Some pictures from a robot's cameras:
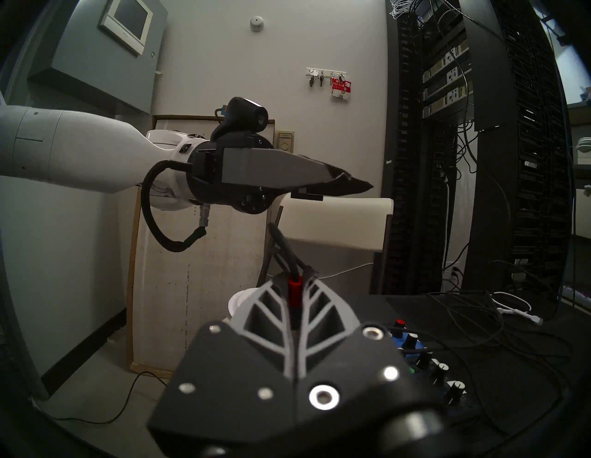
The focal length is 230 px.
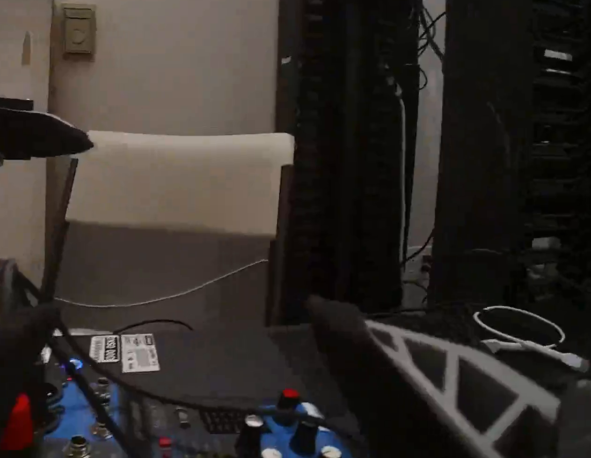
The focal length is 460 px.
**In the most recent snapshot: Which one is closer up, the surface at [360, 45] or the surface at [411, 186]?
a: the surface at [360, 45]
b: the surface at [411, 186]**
a

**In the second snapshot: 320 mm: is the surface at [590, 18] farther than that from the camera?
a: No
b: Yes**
b

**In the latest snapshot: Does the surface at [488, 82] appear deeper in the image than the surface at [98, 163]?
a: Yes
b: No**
b

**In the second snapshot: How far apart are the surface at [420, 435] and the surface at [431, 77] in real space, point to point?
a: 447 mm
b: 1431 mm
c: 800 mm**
b

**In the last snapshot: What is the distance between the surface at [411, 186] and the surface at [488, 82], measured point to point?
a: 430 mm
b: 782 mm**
b

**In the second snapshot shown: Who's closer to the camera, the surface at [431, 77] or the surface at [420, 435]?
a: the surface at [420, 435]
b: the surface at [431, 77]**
a

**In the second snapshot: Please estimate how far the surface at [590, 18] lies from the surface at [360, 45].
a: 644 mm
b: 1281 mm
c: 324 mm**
a

